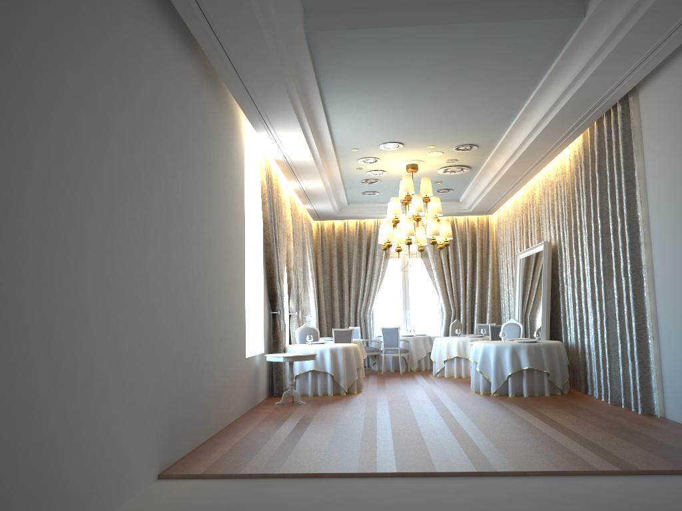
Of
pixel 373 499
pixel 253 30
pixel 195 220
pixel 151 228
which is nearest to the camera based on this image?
pixel 373 499

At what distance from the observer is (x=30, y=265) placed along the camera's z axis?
10.8 feet

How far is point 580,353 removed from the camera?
969 centimetres

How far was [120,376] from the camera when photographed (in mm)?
4386

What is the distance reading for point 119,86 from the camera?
14.8 ft

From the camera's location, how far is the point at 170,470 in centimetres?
520

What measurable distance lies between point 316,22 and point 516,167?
608cm

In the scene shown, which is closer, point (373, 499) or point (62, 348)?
point (62, 348)

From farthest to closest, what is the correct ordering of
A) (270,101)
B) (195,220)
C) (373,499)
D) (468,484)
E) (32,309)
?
(270,101) > (195,220) > (468,484) > (373,499) > (32,309)

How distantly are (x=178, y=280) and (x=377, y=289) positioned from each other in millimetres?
10744

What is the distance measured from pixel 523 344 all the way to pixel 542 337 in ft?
4.00

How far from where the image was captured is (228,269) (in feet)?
25.3

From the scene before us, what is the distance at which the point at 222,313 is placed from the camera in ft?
24.0

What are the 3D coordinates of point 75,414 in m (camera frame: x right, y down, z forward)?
(-1.67, 1.00, 3.72)

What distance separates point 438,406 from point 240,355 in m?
2.94

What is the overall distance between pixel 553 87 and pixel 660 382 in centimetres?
397

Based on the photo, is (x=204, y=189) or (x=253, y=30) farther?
(x=204, y=189)

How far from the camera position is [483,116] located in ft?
29.6

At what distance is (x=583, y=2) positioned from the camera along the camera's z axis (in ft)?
20.0

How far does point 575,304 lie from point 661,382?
2895 mm

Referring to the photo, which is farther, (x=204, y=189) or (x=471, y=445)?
(x=204, y=189)

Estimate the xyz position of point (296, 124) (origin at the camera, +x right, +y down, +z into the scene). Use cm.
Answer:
(-63, -186, 837)

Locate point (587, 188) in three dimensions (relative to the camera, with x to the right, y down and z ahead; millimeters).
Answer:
(3891, -1055, 9313)
